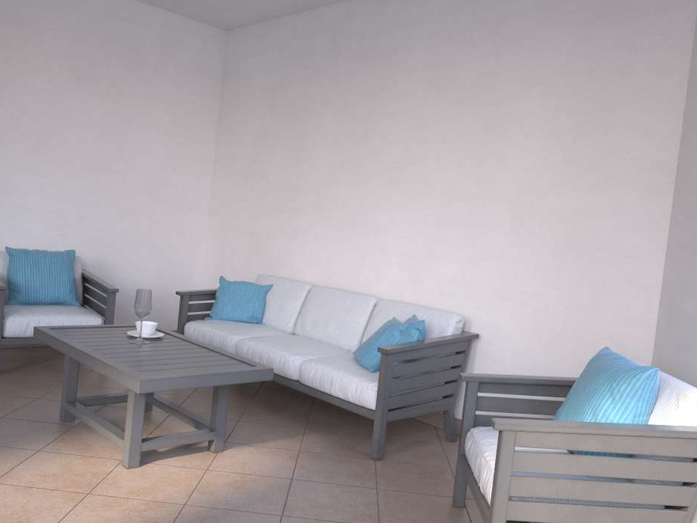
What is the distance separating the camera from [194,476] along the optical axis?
3016 millimetres

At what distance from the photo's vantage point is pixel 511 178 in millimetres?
3906

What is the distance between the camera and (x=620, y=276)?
3419 mm

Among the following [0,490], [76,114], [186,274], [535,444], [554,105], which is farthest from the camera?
[186,274]

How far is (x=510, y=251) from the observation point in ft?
12.8

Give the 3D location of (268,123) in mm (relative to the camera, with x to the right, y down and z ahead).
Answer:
(-676, -1167, 5622)

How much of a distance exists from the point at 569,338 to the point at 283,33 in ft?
11.4

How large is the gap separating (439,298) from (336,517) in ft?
5.99

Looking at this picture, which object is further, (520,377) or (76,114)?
(76,114)

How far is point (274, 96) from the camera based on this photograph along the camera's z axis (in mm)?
5585

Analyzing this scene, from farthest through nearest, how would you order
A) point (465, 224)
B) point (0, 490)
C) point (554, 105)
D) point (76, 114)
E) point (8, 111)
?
point (76, 114), point (8, 111), point (465, 224), point (554, 105), point (0, 490)

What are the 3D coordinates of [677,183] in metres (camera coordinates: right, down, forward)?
(1.59, -0.38, 3.21)

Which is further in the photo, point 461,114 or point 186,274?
point 186,274

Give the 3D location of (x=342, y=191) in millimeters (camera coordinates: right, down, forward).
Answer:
(-42, -523, 4933)

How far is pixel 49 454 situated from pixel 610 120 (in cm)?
324

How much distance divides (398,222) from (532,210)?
3.33 ft

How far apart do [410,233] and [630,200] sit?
57.9 inches

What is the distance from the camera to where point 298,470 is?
322 cm

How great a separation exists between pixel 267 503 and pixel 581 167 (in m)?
2.35

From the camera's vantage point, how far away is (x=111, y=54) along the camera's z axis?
5.42 metres

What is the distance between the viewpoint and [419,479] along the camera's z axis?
10.7 ft

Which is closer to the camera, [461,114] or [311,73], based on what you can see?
[461,114]

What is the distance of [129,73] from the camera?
554cm
